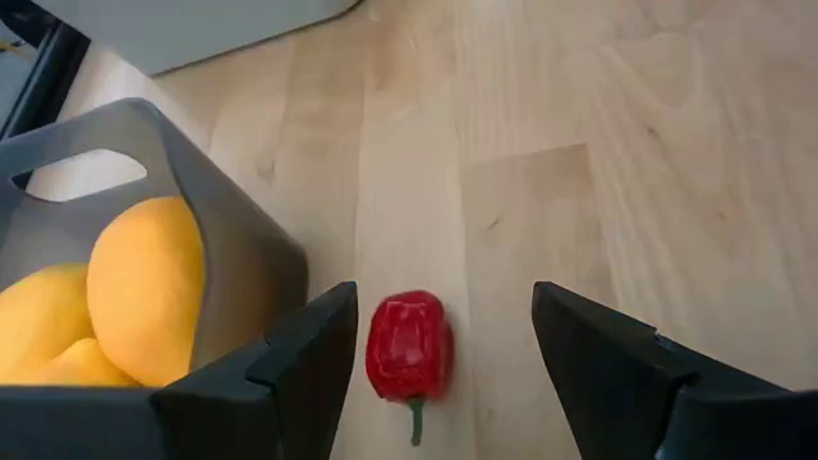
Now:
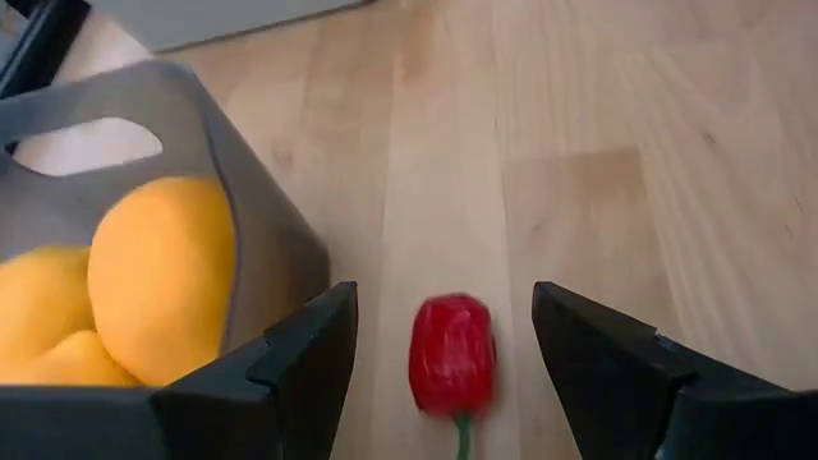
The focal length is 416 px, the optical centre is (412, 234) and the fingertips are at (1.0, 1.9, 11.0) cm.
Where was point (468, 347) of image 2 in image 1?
[423, 339]
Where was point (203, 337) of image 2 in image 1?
[183, 340]
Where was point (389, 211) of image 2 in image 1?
[359, 216]
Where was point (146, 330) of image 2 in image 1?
[136, 335]
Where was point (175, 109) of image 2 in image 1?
[149, 141]
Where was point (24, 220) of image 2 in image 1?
[35, 242]
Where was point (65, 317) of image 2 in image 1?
[72, 327]
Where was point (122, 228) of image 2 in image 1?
[112, 247]
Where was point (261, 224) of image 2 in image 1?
[234, 235]
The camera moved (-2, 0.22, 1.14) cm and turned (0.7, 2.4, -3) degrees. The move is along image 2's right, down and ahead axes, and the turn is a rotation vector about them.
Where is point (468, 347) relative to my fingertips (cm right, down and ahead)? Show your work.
Match in image 1: (423, 339)
Lens distortion: small
Corrected for the turn = (423, 339) rotated by (-0.7, -2.4, 3) degrees = (400, 344)
Shift in x = 400 - 468 = -68 px
Pixels from centre = 400 - 412 = -12 px
Depth = (focal length * move right - pixels from centre * move ahead) / shift = (416 * (-2) - (-12) * 1.14) / (-68) = (-832 - (-13.68)) / (-68) = -818.32 / (-68) = 12.0 cm
Right of the camera = (x - centre x) * depth / focal length = (468 - 412) * 12.0 / 416 = 1.6 cm
Down from the camera = (y - centre y) * depth / focal length = (347 - 234) * 12.0 / 416 = 3.3 cm
From the fingertips = (right, down, depth) - fingertips = (1.6, 3.3, 12.0) - (1.0, 1.9, 11.0) = (0.6, 1.4, 1.0) cm
Between the fingers? maybe
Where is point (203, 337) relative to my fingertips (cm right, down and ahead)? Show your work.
Match in image 1: (183, 340)
Lens distortion: small
Corrected for the turn = (183, 340) rotated by (-0.7, -2.4, 3) degrees = (153, 335)
Shift in x = 153 - 203 = -50 px
Pixels from centre = 153 - 412 = -259 px
Depth = (focal length * move right - pixels from centre * move ahead) / shift = (416 * (-2) - (-259) * 1.14) / (-50) = (-832 - (-295.26)) / (-50) = -536.74 / (-50) = 10.7 cm
Right of the camera = (x - centre x) * depth / focal length = (203 - 412) * 10.7 / 416 = -5.4 cm
Down from the camera = (y - centre y) * depth / focal length = (337 - 234) * 10.7 / 416 = 2.6 cm
From the fingertips = (right, down, depth) - fingertips = (-5.4, 2.6, 10.7) - (1.0, 1.9, 11.0) = (-6.4, 0.7, -0.3) cm
Between the fingers? no
